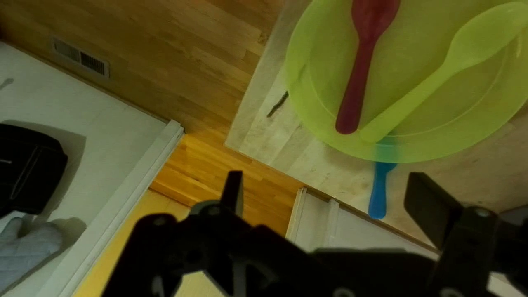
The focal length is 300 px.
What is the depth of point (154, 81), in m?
1.63
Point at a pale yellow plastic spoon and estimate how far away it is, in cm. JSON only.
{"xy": [492, 29], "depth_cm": 21.4}
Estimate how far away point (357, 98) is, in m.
0.28
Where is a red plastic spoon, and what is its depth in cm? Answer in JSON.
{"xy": [373, 21], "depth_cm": 23.0}
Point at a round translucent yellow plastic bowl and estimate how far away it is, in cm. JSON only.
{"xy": [481, 97], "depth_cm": 25.6}
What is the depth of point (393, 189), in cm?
37.4
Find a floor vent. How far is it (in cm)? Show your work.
Location: (77, 56)
Opposite edges: (53, 44), (108, 71)
Apparent size = sqrt((108 - 53)**2 + (71 - 44)**2) = 61 px
Actual size ~ 31.5 cm
Distance from the camera = focal length * actual size / apparent size = 300 * 31.5 / 61 = 154.9 cm
